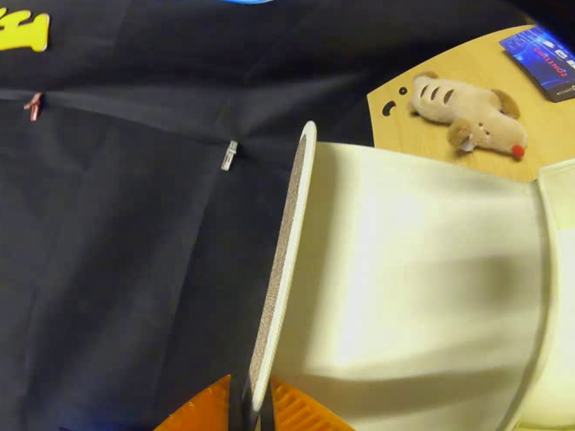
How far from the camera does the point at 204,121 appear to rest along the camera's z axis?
0.794 meters

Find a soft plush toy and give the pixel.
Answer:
[469, 112]

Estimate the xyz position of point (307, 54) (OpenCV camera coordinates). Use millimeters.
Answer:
(66, -474, 609)

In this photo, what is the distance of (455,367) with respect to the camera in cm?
14.3

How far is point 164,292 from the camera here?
2.092 ft

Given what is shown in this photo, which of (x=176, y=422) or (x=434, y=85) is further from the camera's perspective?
(x=434, y=85)

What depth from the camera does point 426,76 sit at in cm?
43.6

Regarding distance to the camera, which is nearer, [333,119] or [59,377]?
[59,377]

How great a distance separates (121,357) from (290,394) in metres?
0.672

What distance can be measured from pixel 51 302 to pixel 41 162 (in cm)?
45.8

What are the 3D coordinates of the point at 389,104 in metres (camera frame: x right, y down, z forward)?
(0.254, -0.323, 0.624)

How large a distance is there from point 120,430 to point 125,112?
3.509 ft

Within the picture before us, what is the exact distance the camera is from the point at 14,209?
49.9 centimetres

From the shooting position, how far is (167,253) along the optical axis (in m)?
0.672

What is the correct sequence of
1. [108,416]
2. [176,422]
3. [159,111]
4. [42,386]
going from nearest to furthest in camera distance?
1. [176,422]
2. [42,386]
3. [108,416]
4. [159,111]

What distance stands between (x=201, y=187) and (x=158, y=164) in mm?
149

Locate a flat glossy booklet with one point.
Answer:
[552,62]

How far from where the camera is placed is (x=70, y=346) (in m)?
0.475

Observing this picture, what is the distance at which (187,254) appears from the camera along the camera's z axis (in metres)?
0.695
